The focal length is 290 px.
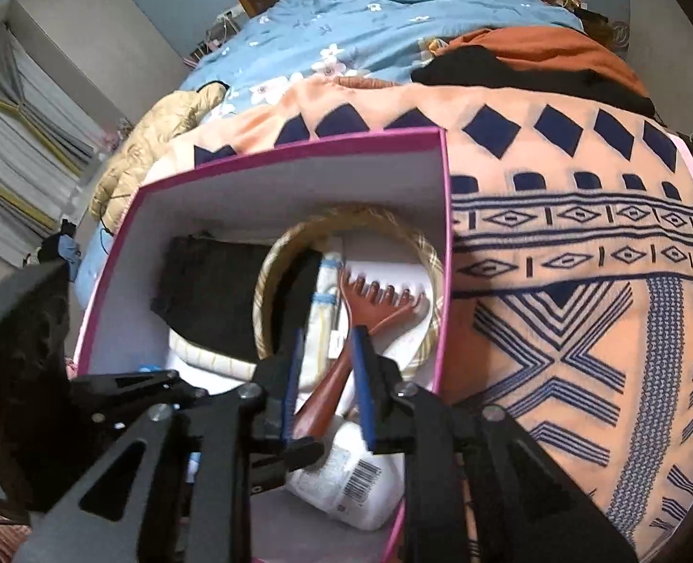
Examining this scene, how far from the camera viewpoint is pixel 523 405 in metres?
0.151

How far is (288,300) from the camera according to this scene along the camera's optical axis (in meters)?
0.225

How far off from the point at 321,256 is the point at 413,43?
523 millimetres

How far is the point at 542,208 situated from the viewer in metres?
0.189

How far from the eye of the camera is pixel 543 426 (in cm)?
14.0

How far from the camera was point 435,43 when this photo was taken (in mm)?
418

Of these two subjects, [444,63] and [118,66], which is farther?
[118,66]

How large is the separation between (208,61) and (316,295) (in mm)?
1505

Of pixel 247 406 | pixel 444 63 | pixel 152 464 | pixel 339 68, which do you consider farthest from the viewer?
pixel 339 68

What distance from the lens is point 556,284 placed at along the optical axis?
0.551 feet

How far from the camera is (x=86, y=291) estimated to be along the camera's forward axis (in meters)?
0.697

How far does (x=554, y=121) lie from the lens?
0.209 meters

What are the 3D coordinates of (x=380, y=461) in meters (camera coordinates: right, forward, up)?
(0.022, 0.151, -0.107)

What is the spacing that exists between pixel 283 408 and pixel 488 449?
5.9 cm

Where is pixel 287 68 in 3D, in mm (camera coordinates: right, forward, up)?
(-138, 569, 520)

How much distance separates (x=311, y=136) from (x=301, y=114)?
0.155 feet

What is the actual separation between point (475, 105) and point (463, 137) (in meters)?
0.056

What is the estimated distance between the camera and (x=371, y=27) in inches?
22.37

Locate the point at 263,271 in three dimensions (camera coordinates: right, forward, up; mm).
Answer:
(-63, 218, 7)

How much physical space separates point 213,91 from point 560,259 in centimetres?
90.2

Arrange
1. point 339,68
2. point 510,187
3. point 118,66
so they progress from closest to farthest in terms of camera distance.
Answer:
point 510,187 < point 339,68 < point 118,66

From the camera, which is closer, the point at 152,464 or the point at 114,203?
the point at 152,464

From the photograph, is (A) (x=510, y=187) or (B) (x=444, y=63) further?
(B) (x=444, y=63)
